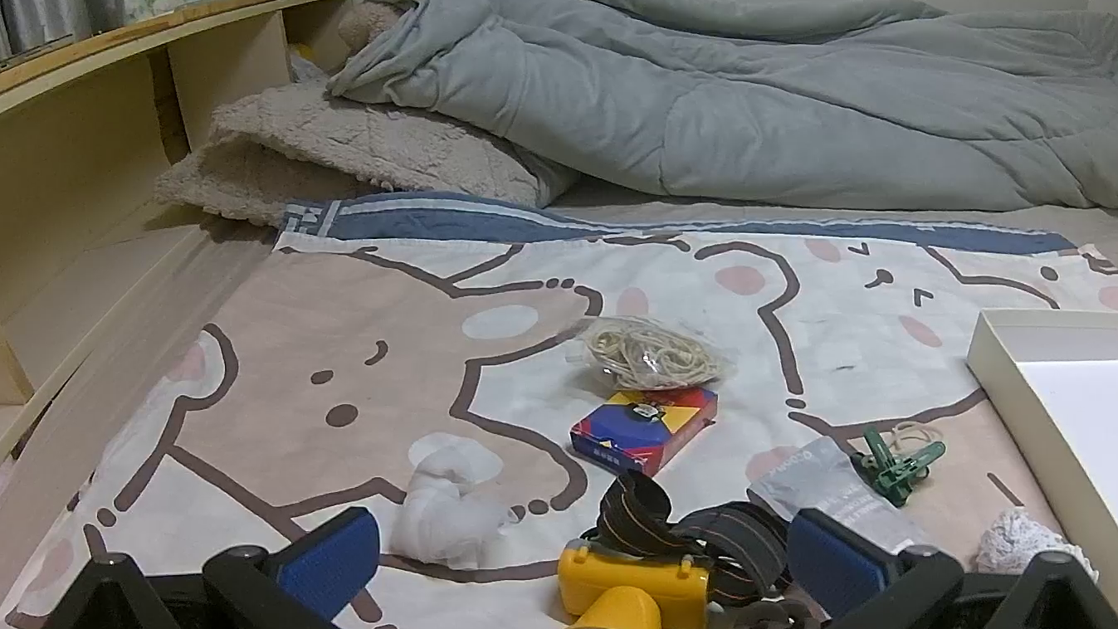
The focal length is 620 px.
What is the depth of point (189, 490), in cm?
33.3
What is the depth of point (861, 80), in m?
0.747
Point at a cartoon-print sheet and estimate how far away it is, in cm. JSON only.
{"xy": [319, 344], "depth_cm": 48.2}
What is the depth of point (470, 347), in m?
0.499
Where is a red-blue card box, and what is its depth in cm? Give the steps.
Location: (642, 422)
Endpoints: (570, 442), (700, 429)
Size in pixels = √((700 − 570)² + (442 − 429)²) = 131 px
Real size ≈ 8.7 cm
Depth = focal length × real size ÷ size in pixels = 620 × 8.7 ÷ 131 = 41.2 cm
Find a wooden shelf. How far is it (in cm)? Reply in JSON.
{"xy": [87, 119], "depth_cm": 64.6}
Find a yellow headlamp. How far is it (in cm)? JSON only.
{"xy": [627, 602], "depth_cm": 26.2}
